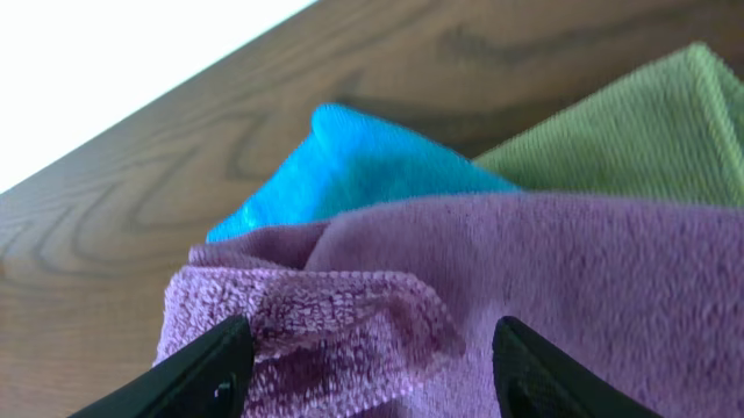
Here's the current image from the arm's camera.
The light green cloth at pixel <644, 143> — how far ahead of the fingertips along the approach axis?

5.0 centimetres

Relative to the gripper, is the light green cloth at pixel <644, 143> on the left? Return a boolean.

False

